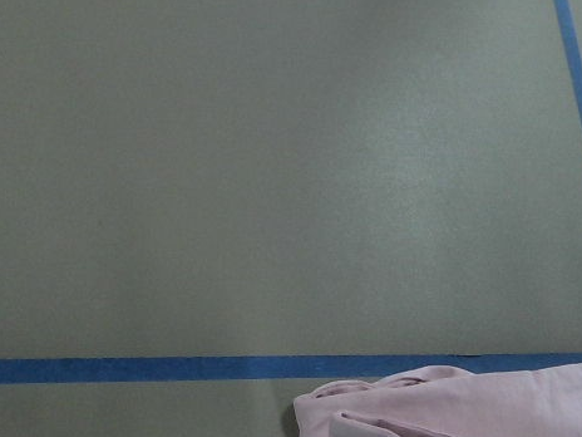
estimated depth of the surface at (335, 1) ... 33.6 cm
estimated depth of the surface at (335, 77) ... 31.7 cm
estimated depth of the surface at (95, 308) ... 25.2 cm
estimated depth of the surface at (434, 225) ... 29.2 cm
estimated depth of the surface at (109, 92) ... 29.2 cm
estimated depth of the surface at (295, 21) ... 32.6 cm
